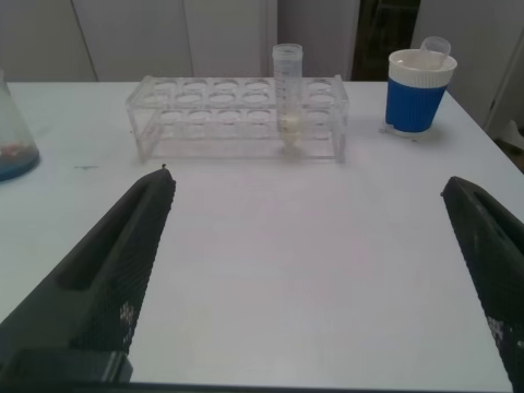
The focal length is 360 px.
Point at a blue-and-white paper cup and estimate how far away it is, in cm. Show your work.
Location: (416, 85)
Edges: (388, 91), (442, 94)
Size in the image = √((442 - 388)² + (94 - 91)²) = 54 px
True size ≈ 6.3 cm
Distance from the camera = focal length · true size / size in the image = 360 · 6.3 / 54 = 42.0 cm
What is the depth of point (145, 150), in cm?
41.7
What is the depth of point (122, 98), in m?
0.550
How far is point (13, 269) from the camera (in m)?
0.292
